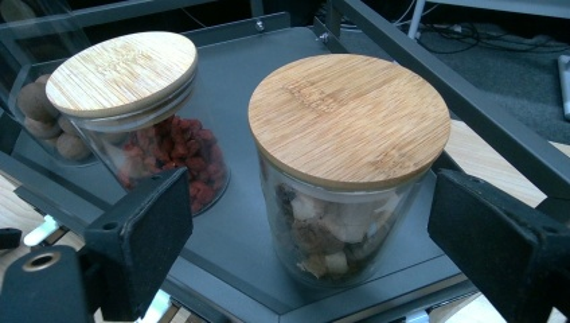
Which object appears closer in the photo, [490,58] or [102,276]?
[102,276]

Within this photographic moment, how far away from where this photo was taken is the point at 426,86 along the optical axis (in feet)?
0.344

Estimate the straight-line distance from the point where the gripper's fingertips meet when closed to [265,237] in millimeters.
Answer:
67

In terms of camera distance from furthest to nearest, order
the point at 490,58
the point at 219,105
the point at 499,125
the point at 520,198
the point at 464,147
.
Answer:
the point at 490,58, the point at 464,147, the point at 520,198, the point at 219,105, the point at 499,125

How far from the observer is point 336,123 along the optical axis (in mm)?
95

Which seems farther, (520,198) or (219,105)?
(520,198)

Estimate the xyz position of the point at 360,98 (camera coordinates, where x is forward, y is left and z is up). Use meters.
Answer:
(0.102, -0.027, 0.022)

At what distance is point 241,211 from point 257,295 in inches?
1.97

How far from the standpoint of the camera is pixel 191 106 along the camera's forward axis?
0.139 metres

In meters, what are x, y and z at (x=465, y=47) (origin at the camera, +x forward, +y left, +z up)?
(1.591, -0.995, 0.622)

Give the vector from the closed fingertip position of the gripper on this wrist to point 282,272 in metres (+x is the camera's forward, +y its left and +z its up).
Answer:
(0.039, 0.010, -0.051)

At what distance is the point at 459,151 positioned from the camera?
1.180ft

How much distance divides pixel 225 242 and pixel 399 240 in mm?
97

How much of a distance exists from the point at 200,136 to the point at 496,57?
1.861 m

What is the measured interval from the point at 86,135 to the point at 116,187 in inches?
3.14

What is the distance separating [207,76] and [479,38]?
1.868 metres

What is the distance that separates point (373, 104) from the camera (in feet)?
0.327

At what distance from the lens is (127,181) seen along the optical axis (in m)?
0.151

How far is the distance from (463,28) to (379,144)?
202.9 cm

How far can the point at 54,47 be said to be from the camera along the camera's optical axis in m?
0.163

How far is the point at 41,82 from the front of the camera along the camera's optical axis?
168mm

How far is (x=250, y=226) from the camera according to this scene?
0.171 m

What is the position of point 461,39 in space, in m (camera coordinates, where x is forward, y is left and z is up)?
(1.648, -1.008, 0.690)

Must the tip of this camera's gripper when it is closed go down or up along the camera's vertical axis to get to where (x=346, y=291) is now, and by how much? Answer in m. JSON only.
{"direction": "down", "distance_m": 0.049}

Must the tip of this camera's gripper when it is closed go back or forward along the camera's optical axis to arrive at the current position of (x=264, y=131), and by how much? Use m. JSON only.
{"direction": "back", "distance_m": 0.018}

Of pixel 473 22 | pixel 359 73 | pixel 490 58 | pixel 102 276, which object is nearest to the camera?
pixel 102 276

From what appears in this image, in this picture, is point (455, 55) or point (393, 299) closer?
point (393, 299)
